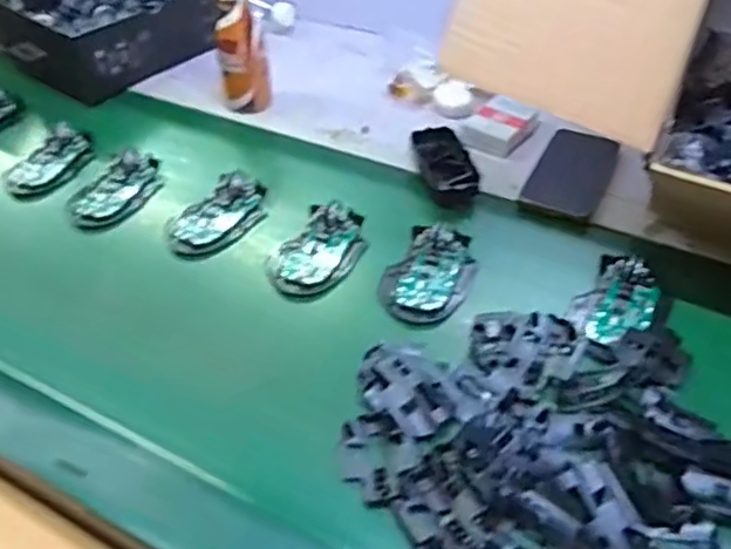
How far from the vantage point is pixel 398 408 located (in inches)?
19.55

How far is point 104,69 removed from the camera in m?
0.85

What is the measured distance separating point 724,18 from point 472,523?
0.49 metres

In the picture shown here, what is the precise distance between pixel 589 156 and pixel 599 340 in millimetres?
268

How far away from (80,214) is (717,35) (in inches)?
24.61

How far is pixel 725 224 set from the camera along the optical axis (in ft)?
2.11

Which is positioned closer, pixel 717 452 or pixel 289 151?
pixel 717 452

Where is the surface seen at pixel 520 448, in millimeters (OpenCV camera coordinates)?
(106, 119, 471)

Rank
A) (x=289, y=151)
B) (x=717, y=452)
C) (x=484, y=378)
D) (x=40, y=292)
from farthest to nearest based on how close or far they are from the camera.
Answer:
1. (x=289, y=151)
2. (x=40, y=292)
3. (x=484, y=378)
4. (x=717, y=452)

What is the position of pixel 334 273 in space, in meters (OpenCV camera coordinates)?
(-0.028, -0.001, 0.621)

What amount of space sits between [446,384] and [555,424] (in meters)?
0.08

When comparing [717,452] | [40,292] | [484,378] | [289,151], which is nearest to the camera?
[717,452]

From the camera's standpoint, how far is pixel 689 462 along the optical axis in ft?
1.51

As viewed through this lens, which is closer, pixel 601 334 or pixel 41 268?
pixel 601 334

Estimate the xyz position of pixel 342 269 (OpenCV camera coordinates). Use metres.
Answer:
(-0.021, -0.005, 0.627)

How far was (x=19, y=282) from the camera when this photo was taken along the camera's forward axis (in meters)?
0.73

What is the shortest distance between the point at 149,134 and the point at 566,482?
0.62 metres

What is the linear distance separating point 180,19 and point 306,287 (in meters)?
0.47

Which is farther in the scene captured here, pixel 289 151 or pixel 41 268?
pixel 289 151

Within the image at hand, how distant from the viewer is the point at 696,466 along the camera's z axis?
1.496 ft

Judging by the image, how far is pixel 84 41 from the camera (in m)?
0.83

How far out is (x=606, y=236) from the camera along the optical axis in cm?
67.9

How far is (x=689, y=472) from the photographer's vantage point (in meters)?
0.45
